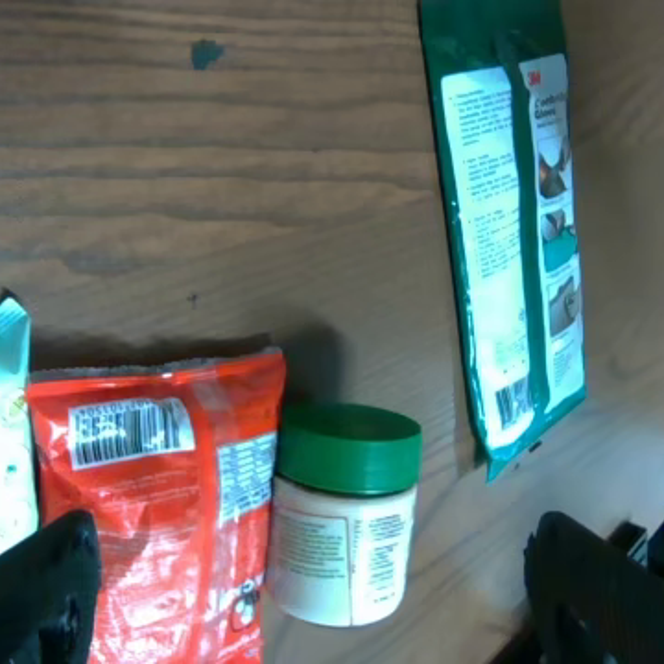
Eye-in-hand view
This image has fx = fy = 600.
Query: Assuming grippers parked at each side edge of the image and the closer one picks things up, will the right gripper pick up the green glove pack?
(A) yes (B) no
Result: A
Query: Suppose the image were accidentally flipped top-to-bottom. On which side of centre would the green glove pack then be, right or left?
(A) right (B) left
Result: A
